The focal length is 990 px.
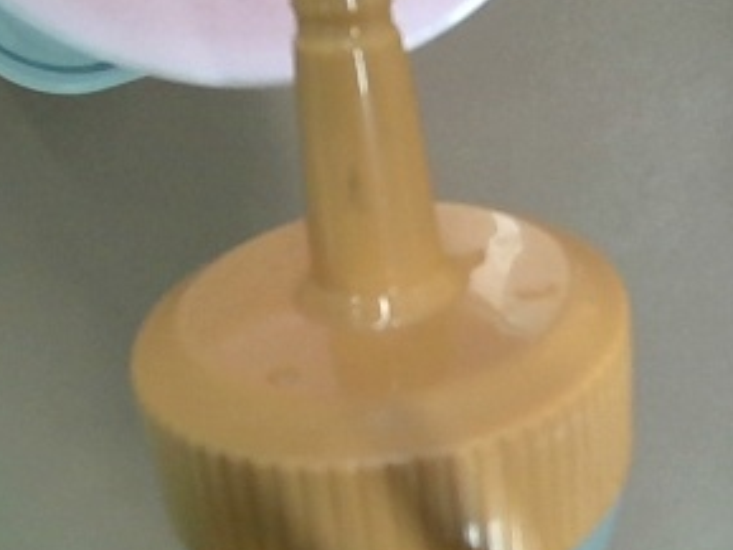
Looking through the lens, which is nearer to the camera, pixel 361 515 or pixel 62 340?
pixel 361 515

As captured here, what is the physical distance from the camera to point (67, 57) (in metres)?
0.212

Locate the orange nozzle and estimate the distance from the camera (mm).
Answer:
[353, 112], 81 mm

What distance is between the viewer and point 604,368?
8.2cm

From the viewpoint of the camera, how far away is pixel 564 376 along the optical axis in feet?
0.264

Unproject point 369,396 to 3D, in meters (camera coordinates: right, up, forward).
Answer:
(0.000, -0.010, 0.080)

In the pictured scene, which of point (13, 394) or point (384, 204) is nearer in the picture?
point (384, 204)

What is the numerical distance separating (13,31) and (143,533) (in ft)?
0.745

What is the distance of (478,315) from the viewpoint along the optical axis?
0.086 metres

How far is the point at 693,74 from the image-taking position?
27.5 cm

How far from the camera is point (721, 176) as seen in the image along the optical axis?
30.1 cm

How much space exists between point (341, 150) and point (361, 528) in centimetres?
3.1

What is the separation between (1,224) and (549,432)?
0.234 metres

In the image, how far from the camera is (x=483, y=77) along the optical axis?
0.268 metres

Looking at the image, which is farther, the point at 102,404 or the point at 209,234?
the point at 102,404

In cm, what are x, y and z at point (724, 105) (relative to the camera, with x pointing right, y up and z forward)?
(10.7, 5.1, 28.3)

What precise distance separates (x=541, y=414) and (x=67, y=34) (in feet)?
0.231

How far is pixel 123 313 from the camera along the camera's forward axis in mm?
308
